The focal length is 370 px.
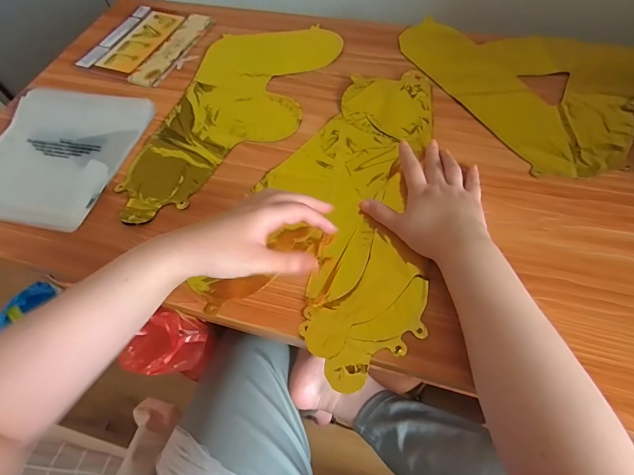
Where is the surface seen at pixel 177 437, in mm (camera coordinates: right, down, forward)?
(-197, 284, 528)

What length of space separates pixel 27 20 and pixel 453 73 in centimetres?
175.1

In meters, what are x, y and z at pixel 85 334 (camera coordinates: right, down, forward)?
(-0.195, 0.082, 0.319)

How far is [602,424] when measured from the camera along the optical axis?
0.242m

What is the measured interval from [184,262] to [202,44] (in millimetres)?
477

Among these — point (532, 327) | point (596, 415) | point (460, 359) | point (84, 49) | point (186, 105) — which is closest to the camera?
point (596, 415)

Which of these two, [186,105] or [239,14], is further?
[239,14]

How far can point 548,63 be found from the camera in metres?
0.529

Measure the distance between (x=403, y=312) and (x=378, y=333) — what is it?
0.033 m

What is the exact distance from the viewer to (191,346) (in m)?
0.591

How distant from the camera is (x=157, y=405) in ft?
2.227

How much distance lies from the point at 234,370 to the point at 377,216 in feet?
1.071

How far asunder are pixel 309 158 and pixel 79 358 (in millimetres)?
326

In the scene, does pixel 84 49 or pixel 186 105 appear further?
pixel 84 49

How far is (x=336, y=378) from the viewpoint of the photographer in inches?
13.51

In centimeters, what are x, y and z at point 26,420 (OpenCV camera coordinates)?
(-23.5, 14.8, 30.8)

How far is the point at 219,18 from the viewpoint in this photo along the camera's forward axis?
0.674m

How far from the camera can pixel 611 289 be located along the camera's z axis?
1.165ft

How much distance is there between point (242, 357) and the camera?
56.6 centimetres

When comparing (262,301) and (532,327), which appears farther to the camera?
(262,301)

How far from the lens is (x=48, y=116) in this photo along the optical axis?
0.534 m

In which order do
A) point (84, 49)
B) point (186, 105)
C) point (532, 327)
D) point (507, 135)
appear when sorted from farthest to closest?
point (84, 49) > point (186, 105) > point (507, 135) > point (532, 327)

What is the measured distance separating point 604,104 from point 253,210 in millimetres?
498
